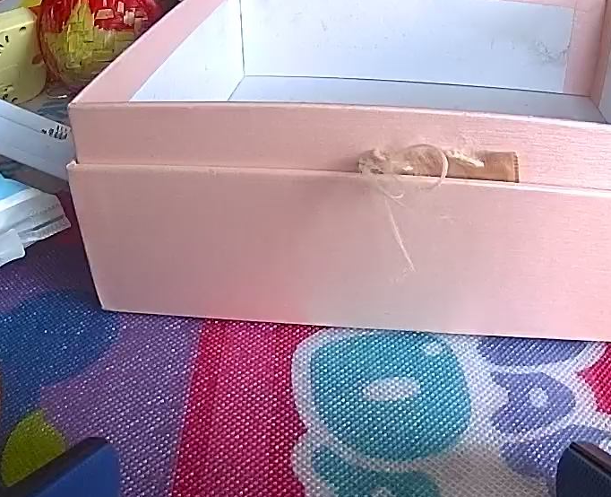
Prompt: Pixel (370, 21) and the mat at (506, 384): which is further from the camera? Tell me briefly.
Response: Pixel (370, 21), I'd say.

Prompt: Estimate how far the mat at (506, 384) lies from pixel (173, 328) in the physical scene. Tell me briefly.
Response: approx 9.7 centimeters

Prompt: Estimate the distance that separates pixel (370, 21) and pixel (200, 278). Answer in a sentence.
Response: My estimate is 19.1 centimeters.

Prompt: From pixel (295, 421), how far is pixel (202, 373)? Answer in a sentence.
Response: It's about 3.1 centimeters.

